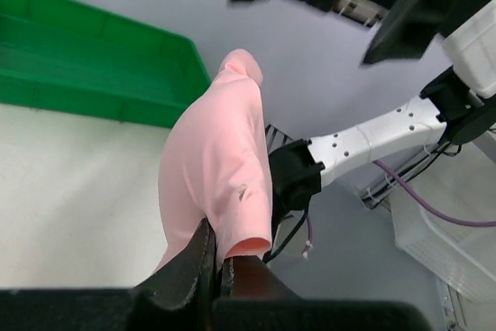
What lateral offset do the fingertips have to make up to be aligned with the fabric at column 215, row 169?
0.3 centimeters to the left.
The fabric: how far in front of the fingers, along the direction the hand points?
0.7 centimeters.
